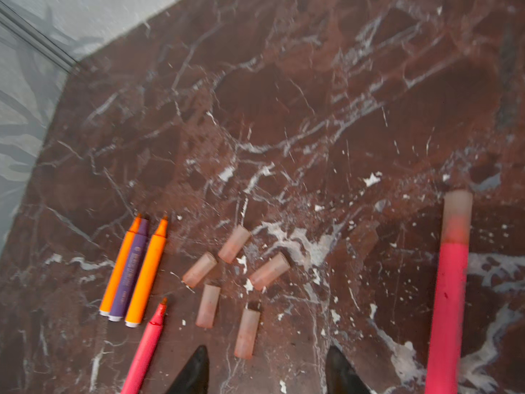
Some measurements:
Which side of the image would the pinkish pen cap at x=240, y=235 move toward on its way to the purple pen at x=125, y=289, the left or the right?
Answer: left
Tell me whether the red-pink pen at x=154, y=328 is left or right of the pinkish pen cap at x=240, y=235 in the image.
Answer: left
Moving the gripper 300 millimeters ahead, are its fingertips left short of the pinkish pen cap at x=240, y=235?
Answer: no
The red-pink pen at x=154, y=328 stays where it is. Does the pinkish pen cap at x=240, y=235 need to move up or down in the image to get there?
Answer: down
